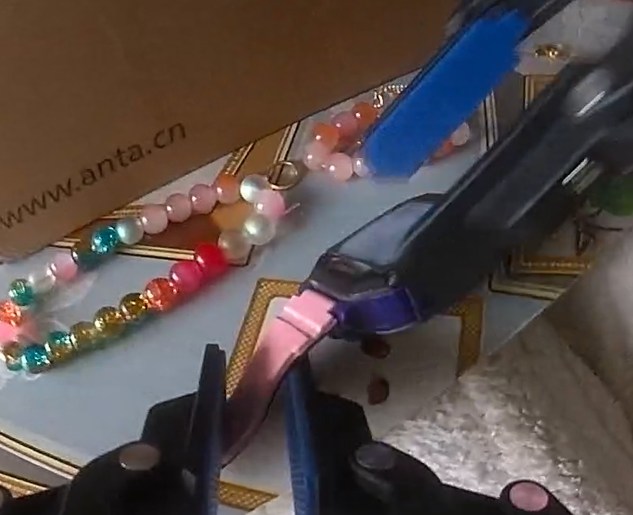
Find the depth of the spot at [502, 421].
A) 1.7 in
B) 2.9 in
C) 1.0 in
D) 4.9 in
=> D
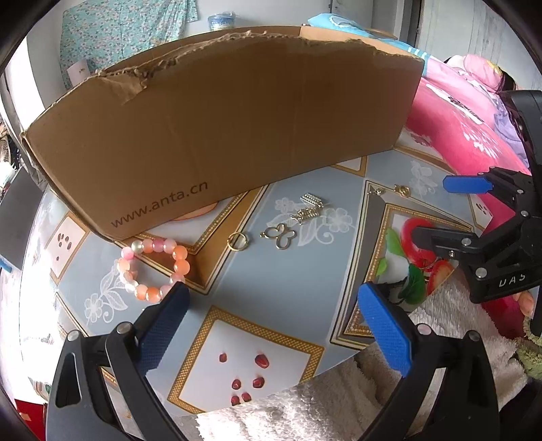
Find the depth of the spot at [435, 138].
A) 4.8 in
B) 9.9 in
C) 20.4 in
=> B
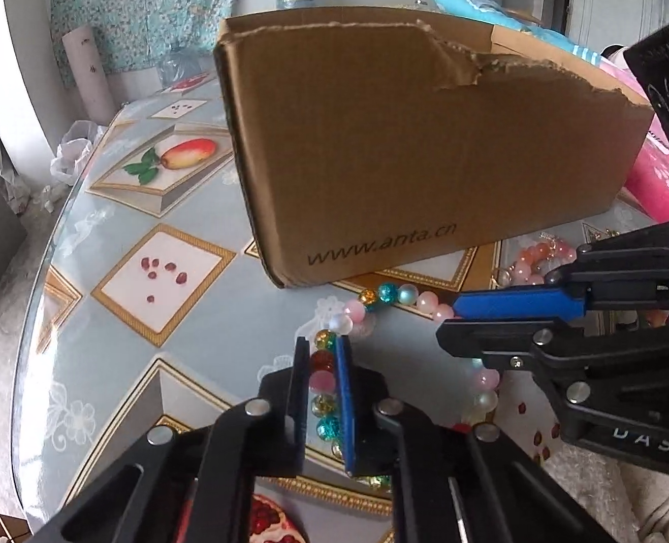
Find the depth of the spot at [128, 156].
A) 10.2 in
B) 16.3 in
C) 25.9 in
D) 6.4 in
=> A
